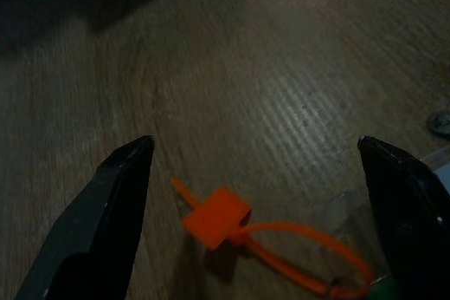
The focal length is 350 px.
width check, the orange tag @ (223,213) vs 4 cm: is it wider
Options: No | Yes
No
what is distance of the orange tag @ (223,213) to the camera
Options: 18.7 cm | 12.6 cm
12.6 cm
